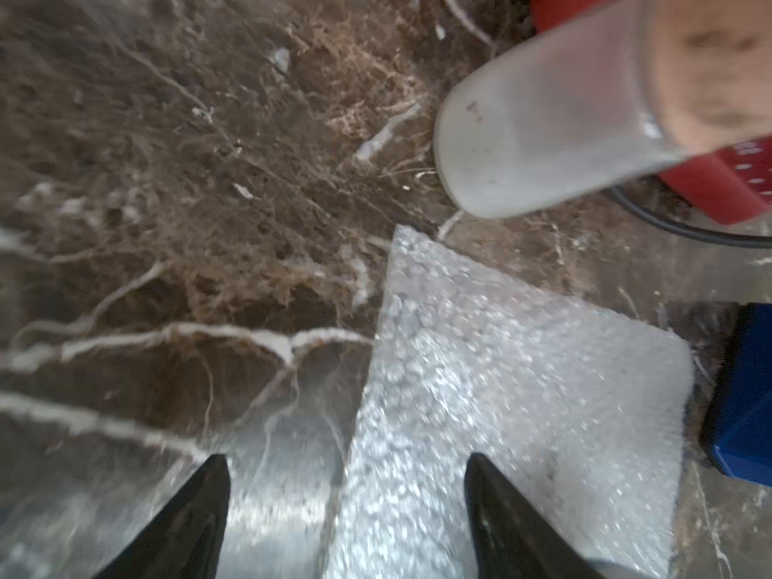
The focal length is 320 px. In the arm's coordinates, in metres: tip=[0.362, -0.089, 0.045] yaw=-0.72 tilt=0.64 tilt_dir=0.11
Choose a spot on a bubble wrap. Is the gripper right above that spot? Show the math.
Bubble wrap: pixel (521, 375)
Going straight down, the gripper lands at: (302, 421)
Error right in the image ≈ 0.130 m
Error up in the image ≈ 0.002 m
Image right, in the arm's axes = (cos(yaw), sin(yaw)) = (cos(-0.72), sin(-0.72)) = (0.752, -0.659)
Image up, in the arm's axes = (-sin(yaw), cos(yaw)) = (0.659, 0.752)
Move = error right × image right + error up × image up = 0.130 × (0.752, -0.659) + 0.002 × (0.659, 0.752) = (0.099, -0.084) m
Goal = tip + move = (0.362, -0.089) + (0.099, -0.084) = (0.461, -0.173) m
Distance to move = √(0.099² + (-0.084)²) = 0.130 m
Lined up (within 0.02 m)? 0.130 ≥ 0.02, so no
